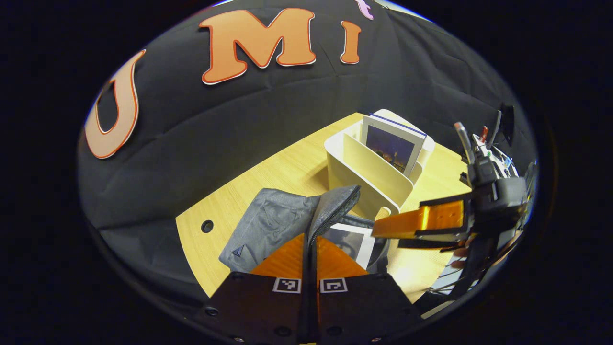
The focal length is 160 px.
**Question:** is the camera less than 20 cm away from the shelf seen at (x=368, y=172)
Reply YES or NO.
**Answer:** NO

**Question:** Depth comparison between the bag seen at (x=268, y=225) and the surface at (x=213, y=189): which is farther?
**Answer:** the surface at (x=213, y=189)

**Question:** How far into the scene is the surface at (x=394, y=182), counting from the camera?
**Answer:** 35.8 cm

